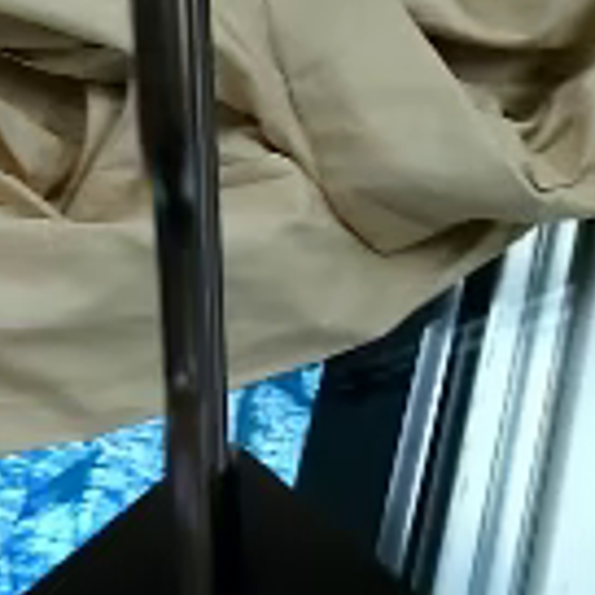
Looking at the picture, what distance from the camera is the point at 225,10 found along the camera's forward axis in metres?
0.424

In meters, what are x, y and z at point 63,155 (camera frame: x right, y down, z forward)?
(-0.095, -0.058, 0.422)

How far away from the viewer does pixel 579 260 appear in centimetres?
48.9

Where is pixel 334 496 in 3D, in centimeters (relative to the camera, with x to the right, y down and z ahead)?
(1.5, 8.3, 43.8)

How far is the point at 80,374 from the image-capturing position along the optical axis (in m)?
0.400

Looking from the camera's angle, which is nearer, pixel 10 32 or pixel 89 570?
pixel 89 570

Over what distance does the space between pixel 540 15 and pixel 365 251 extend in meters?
0.128

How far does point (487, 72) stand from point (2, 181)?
22.4cm

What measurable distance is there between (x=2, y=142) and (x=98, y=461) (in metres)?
0.131

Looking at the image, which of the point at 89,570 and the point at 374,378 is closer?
the point at 89,570

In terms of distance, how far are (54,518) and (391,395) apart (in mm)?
153

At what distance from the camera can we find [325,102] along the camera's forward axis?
427mm

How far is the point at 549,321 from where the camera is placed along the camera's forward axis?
47.9 cm

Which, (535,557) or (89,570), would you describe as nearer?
(89,570)

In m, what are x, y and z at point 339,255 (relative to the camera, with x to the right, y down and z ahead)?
(0.017, -0.017, 0.441)

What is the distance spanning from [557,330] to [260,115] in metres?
0.165

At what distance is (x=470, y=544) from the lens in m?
0.445

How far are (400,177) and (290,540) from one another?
35.8 cm

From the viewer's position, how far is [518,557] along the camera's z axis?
45.0cm

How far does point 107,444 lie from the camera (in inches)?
16.22

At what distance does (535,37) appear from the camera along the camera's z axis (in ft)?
1.546
